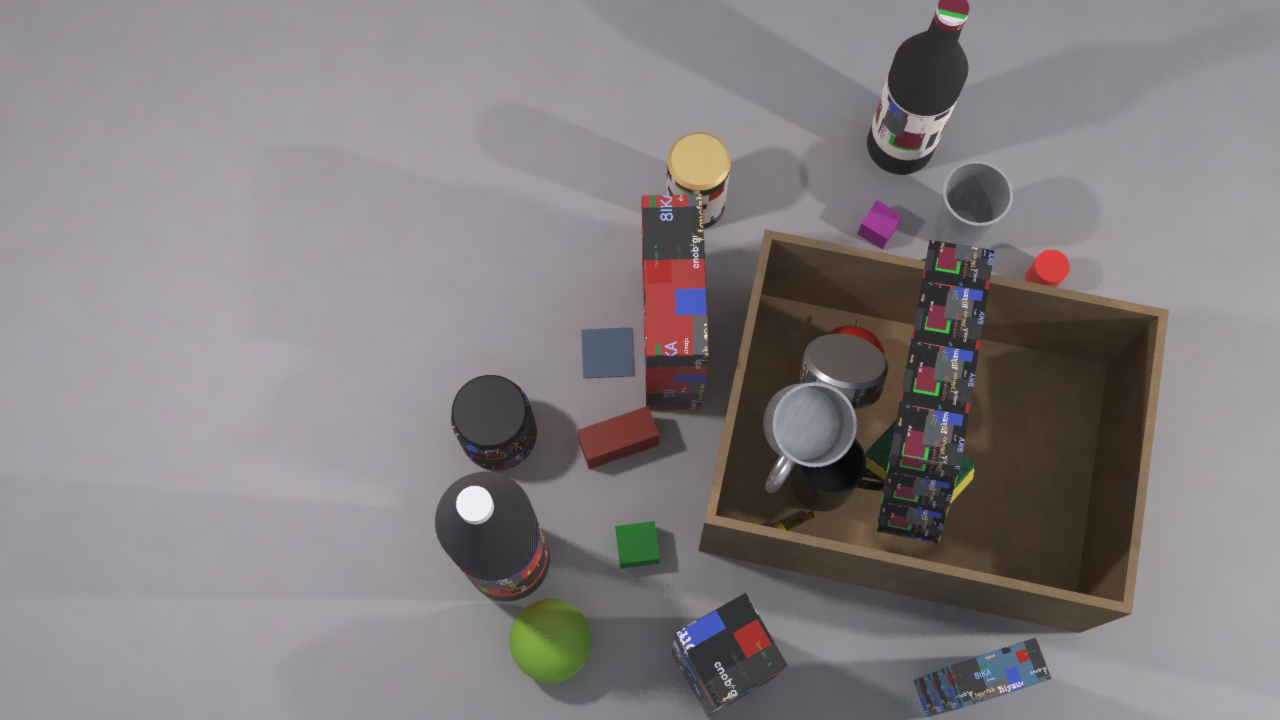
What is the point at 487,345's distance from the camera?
159.8 centimetres

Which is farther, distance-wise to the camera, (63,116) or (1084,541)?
(63,116)

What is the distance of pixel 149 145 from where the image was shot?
1667 millimetres

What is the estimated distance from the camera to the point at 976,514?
5.053 feet

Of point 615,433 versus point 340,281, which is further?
point 340,281

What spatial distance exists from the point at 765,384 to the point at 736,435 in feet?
0.213

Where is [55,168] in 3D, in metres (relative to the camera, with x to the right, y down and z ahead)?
(-0.661, -0.217, 1.659)

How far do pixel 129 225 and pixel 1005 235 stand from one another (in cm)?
97.7

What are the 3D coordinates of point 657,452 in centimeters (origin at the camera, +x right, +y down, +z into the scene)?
(1.9, 9.9, 156.4)

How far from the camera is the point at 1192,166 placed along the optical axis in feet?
5.424

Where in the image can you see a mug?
(807, 428)

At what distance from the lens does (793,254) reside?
4.844 feet

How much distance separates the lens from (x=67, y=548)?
5.045ft

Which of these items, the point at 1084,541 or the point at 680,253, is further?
the point at 1084,541

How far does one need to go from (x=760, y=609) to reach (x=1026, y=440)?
1.108ft

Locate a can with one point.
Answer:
(700,172)

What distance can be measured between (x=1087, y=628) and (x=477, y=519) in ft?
2.124

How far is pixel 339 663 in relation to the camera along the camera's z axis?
4.932ft

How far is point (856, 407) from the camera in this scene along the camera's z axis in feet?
4.766
